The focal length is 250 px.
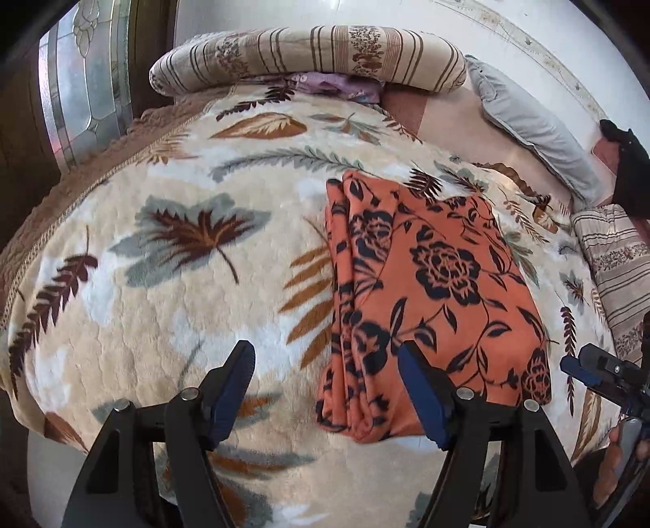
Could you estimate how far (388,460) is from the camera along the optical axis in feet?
0.45

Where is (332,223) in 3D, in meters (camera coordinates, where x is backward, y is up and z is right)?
(-0.225, 0.050, 0.008)

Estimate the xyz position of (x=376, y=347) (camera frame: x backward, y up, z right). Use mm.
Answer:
(-144, -42, 32)

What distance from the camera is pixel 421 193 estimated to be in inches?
14.33

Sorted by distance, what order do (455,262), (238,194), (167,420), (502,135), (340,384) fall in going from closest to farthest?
(167,420)
(340,384)
(455,262)
(238,194)
(502,135)

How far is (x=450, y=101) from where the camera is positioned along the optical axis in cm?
46.1

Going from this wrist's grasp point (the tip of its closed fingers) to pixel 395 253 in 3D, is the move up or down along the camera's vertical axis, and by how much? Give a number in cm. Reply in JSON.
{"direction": "up", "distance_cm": 5.5}

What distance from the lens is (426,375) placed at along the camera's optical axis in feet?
0.29

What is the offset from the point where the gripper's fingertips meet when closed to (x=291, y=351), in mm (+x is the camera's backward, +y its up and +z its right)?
(-41, -17, -23)

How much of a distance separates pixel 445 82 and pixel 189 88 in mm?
609

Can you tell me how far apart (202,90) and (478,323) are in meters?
0.73

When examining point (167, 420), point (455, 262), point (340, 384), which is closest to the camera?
point (167, 420)

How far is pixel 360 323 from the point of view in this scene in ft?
0.49

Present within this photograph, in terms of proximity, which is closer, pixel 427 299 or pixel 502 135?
pixel 427 299

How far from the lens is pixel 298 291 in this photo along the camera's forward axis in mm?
203

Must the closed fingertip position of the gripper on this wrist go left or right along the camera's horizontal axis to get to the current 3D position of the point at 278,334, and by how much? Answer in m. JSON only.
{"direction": "left", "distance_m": 0.033}

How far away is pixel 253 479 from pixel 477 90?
0.91 metres

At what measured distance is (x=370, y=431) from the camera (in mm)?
112

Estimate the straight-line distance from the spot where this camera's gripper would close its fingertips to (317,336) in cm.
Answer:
5.4

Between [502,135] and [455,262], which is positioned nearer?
[455,262]

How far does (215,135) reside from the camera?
341 mm

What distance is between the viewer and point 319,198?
0.28 metres

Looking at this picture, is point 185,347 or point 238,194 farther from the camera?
point 238,194

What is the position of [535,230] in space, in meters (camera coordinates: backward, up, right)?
(-0.439, 0.118, 0.517)

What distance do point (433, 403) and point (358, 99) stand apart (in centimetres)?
61.9

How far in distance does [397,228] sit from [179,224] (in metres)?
0.21

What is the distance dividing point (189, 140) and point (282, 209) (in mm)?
244
